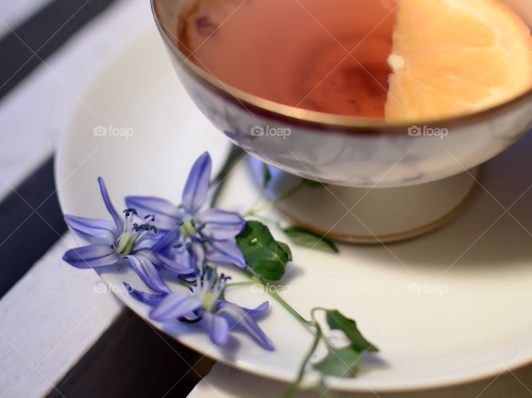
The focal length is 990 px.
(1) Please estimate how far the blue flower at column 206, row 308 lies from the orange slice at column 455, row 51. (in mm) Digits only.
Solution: 85
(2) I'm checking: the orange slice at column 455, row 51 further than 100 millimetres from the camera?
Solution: yes
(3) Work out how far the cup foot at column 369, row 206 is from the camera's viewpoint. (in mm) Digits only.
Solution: 205
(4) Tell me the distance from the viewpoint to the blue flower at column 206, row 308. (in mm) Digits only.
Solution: 179
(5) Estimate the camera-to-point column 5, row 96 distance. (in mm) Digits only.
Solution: 245
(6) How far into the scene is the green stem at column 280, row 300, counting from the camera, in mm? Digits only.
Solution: 187
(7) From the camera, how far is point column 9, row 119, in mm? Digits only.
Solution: 239
